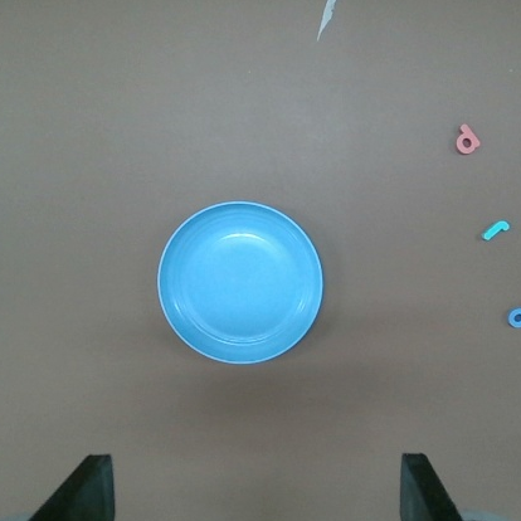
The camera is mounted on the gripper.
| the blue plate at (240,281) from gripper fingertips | 0.45 metres |
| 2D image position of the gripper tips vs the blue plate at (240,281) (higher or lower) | lower |
